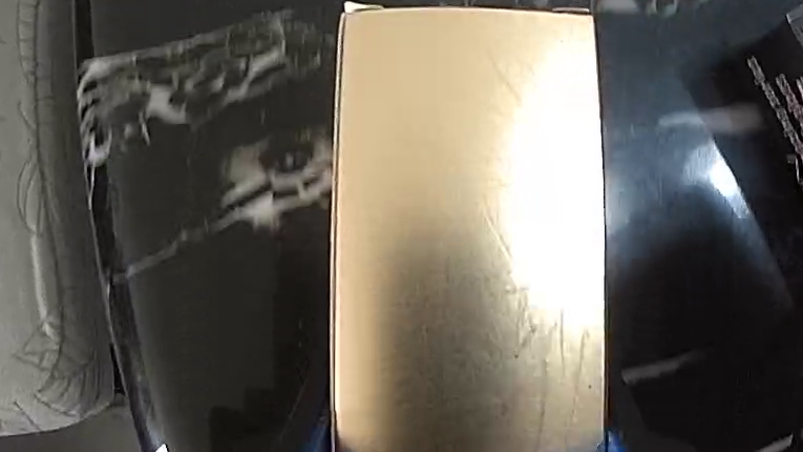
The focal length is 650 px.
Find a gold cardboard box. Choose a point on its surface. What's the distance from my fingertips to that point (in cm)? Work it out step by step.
Where the fingertips would meet: pixel (458, 381), depth: about 13.1 cm
Gold cardboard box: pixel (470, 382), depth: about 9.5 cm
Forward = object depth - fingertip depth = 9.5 - 13.1 = -3.6 cm
Right of the fingertips: about 0.2 cm
Down from the fingertips: about -0.9 cm
Total distance = sqrt(forward^2 + right^2 + down^2) = sqrt((-3.6)^2 + 0.2^2 + (-0.9)^2) = 3.7 cm
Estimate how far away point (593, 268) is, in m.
0.101
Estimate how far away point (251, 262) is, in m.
0.133
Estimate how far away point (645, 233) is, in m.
0.145
